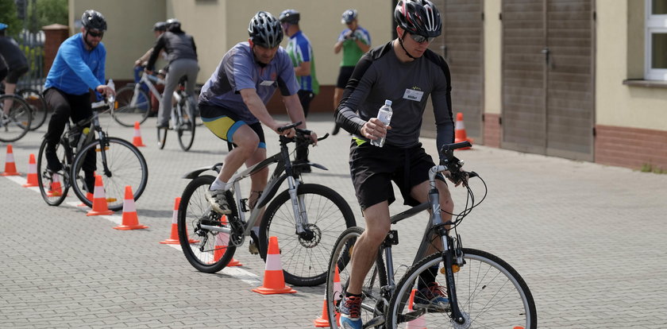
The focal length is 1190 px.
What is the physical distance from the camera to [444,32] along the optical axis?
1875cm

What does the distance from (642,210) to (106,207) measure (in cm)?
513

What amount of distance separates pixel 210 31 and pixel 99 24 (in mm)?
14456

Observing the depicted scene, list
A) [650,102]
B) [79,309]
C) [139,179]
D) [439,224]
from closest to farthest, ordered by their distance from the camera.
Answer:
[439,224], [79,309], [139,179], [650,102]

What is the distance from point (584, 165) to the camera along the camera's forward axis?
15.0 m

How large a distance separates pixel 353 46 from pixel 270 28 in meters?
11.4

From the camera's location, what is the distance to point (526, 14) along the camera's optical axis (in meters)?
16.4

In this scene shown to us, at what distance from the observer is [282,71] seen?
8234 mm

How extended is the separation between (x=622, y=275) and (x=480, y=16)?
984cm

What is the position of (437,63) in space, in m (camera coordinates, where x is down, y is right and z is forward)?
(-0.52, 0.54, 6.18)

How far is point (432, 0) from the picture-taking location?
1906 cm

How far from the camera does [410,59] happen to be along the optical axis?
6.06 meters

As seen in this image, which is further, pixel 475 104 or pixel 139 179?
pixel 475 104

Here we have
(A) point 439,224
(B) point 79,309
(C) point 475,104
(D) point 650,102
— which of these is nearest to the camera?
(A) point 439,224

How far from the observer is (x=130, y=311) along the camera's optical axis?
7.24 metres

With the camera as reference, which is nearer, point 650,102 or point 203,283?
point 203,283

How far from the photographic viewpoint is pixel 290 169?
7770mm

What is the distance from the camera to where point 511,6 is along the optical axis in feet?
55.1

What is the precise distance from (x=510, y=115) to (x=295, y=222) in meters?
9.65

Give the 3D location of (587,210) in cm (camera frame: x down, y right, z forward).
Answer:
(44, 245, 1145)

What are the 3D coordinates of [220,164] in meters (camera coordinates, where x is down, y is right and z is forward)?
(0.00, -0.81, 8.51)

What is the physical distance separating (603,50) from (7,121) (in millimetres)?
9784

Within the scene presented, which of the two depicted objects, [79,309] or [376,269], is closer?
[376,269]
